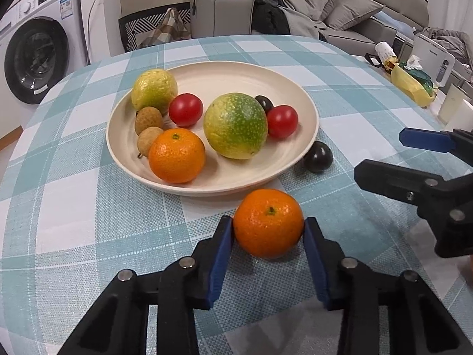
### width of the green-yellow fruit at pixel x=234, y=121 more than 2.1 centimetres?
Yes

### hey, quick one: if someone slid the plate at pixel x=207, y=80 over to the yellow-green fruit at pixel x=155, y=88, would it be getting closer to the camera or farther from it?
Closer

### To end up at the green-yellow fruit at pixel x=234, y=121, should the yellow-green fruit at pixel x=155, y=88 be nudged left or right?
Right

